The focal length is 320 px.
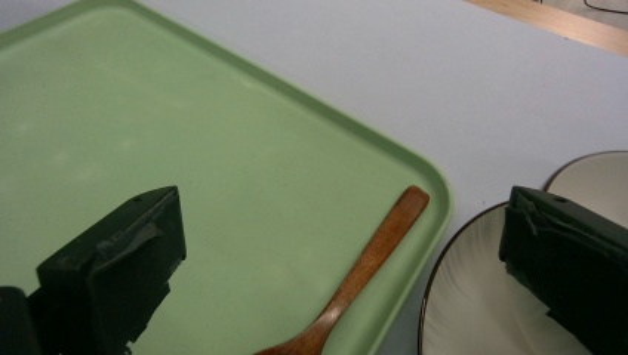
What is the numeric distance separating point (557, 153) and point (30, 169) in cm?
36.6

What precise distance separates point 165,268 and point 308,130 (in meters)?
0.17

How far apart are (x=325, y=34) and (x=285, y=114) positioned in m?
0.12

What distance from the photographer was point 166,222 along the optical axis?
79 millimetres

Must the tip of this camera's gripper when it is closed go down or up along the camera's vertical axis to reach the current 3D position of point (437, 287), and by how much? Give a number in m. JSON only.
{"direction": "down", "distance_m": 0.045}

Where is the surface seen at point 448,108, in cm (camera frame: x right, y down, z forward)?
(10.8, -5.5, 25.7)

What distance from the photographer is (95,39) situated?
0.949ft

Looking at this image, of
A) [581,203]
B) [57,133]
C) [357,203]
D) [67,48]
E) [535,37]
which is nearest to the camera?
[581,203]

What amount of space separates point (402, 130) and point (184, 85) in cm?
17.6

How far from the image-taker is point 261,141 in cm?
22.8

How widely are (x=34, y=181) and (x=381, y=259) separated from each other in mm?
222

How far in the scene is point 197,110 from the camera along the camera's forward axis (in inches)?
9.57

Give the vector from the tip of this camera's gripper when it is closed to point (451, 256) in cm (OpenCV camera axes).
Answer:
(5.8, 3.2, 4.5)

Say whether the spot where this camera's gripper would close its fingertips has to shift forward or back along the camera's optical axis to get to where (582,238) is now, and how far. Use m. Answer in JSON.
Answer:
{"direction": "back", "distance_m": 0.047}

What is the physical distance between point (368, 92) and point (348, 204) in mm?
110

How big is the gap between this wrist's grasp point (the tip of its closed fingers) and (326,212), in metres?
0.09

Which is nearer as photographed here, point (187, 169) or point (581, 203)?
point (581, 203)

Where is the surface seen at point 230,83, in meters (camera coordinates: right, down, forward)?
(-0.067, -0.076, 0.260)

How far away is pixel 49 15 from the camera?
294 millimetres

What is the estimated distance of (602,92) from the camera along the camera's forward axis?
0.27 m

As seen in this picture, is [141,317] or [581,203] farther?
[581,203]

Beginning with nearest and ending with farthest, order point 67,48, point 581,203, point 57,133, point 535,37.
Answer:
point 581,203 < point 57,133 < point 67,48 < point 535,37

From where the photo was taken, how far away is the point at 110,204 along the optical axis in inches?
7.77

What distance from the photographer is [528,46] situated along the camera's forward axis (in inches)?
12.14

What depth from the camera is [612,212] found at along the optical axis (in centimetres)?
15.3

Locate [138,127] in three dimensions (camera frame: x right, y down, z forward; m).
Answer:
(-0.127, -0.036, 0.232)

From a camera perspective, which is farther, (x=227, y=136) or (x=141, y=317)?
(x=227, y=136)
